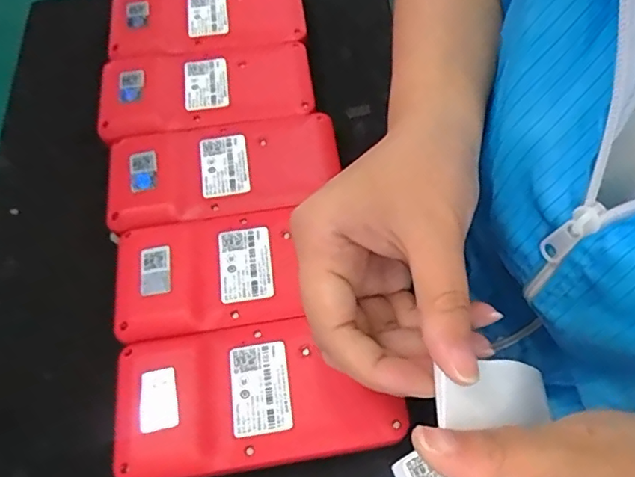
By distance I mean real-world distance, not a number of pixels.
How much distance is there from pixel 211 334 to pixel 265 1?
23.2cm

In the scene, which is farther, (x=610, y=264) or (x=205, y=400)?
(x=205, y=400)

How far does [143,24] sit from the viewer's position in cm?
36.4

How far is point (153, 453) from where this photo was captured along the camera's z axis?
224 mm

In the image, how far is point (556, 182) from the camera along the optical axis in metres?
0.204

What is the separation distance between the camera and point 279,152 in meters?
0.307

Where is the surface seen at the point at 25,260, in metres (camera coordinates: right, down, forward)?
(-0.155, 0.013, 0.307)

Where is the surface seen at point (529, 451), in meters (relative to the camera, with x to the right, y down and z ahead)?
(0.065, 0.065, 0.159)

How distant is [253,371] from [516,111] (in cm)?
15.2

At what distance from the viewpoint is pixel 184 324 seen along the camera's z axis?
0.256m

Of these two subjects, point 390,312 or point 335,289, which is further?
point 390,312

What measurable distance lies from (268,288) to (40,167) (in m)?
0.176

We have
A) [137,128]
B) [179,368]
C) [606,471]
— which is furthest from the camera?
[137,128]

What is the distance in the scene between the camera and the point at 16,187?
333 millimetres

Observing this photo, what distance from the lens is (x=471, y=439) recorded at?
0.528ft

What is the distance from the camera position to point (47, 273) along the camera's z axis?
0.304 m

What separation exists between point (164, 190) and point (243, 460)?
14.4 centimetres

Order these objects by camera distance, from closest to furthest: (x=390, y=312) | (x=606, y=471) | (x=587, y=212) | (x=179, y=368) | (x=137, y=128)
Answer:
(x=606, y=471)
(x=587, y=212)
(x=390, y=312)
(x=179, y=368)
(x=137, y=128)

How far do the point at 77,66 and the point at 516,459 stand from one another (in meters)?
0.376

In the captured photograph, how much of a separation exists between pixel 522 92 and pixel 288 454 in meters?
0.170

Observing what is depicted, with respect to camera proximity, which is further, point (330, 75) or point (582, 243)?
point (330, 75)

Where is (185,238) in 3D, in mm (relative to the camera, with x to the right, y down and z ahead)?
(-65, 1, 277)

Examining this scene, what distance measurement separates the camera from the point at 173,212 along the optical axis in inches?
11.41
